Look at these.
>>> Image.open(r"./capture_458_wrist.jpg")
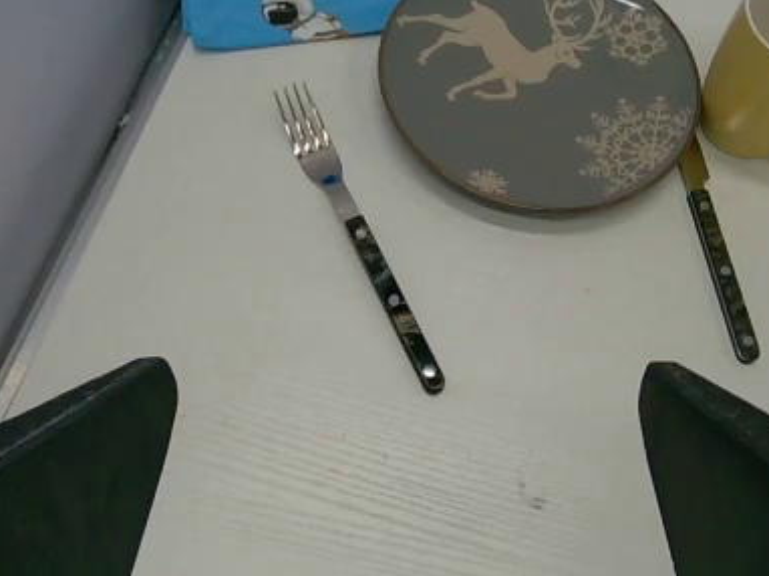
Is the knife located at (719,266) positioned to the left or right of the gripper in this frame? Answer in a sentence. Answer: Relative to the gripper, the knife located at (719,266) is on the right.
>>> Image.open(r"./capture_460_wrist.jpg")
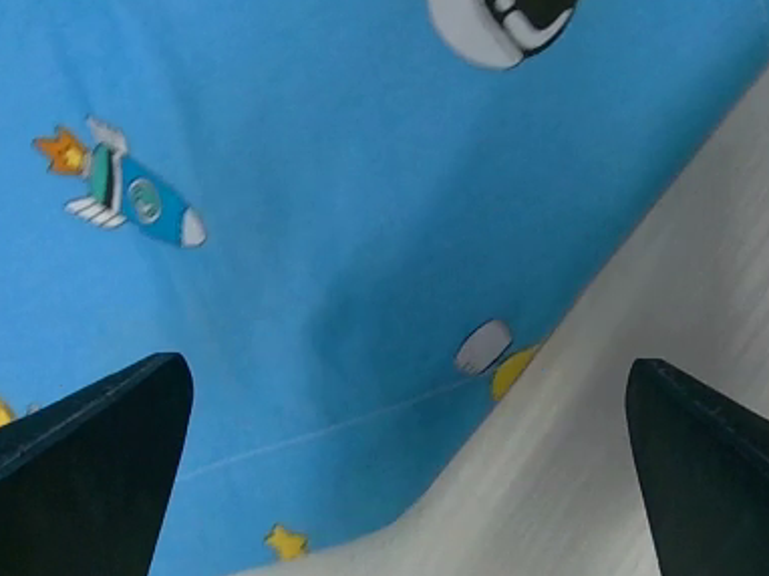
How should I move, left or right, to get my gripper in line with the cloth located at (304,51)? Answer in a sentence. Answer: The cloth located at (304,51) lies to the gripper's left.
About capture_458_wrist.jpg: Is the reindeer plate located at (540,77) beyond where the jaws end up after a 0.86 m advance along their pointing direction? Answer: No.
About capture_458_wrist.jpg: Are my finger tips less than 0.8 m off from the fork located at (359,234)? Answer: Yes.
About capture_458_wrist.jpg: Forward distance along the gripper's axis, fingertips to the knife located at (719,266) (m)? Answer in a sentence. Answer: Measured along the approach axis, the fingertips are short of the knife located at (719,266) by 0.231 m.
